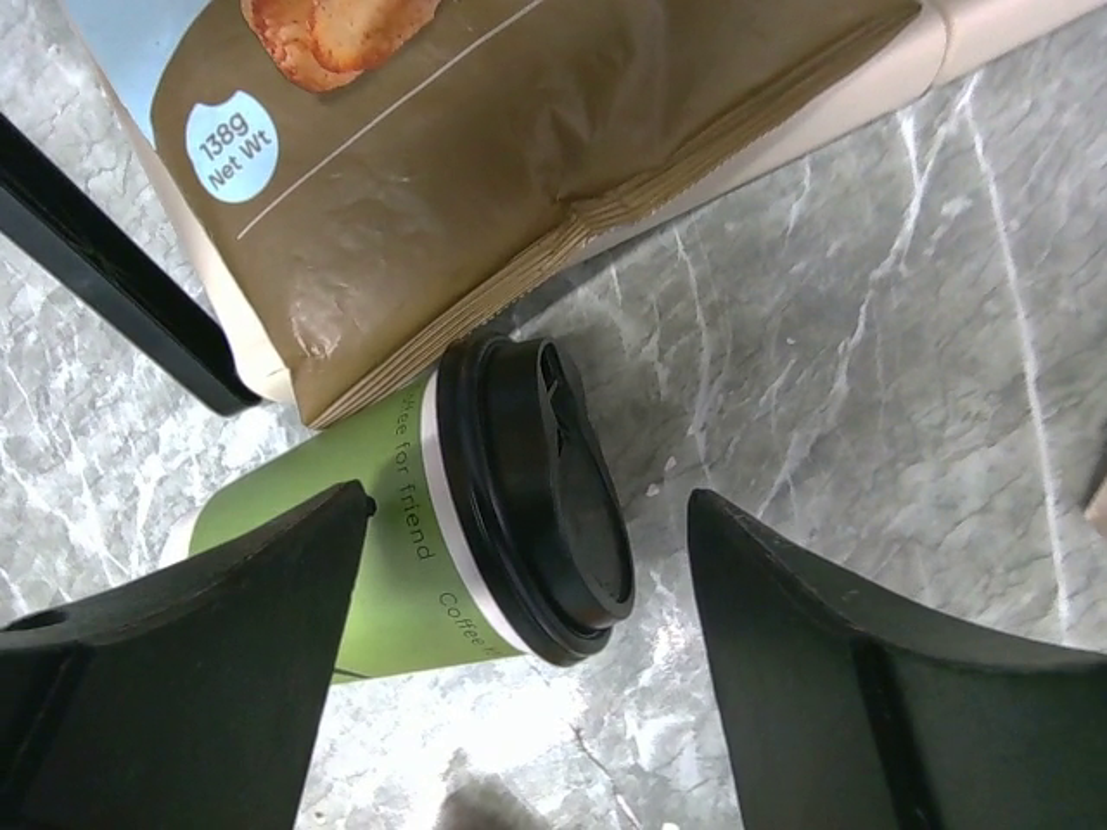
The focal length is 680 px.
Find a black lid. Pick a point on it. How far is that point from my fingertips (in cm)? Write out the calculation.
Where the fingertips would meet: at (524, 499), depth ≈ 14.9 cm
Black lid: at (528, 476), depth ≈ 15.0 cm
Ahead = object depth - fingertip depth = 15.0 - 14.9 = 0.1 cm
Right of the fingertips ≈ 0.1 cm
Down from the fingertips ≈ -0.5 cm
Total distance = √(ahead² + right² + down²) = √(0.1² + 0.1² + (-0.5)²) = 0.5 cm
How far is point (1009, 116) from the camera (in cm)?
20.9
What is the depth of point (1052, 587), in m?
0.218
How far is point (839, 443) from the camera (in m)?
0.222
